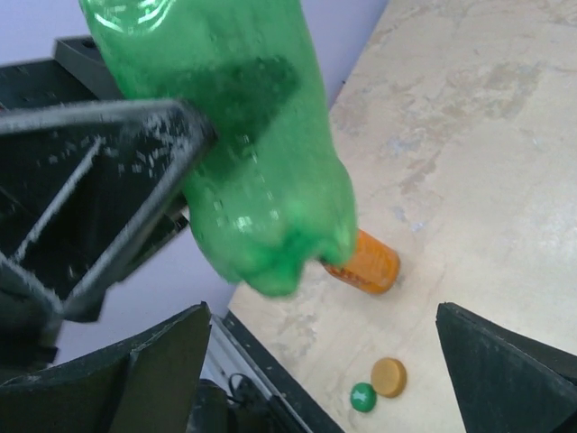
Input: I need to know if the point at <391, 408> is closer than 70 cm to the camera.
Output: yes
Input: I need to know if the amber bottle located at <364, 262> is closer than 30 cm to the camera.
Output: no
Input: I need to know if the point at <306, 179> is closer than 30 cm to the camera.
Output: yes
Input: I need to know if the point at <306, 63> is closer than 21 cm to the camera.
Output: yes
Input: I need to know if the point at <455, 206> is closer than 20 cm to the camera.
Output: no
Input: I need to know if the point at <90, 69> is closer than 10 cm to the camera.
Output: no
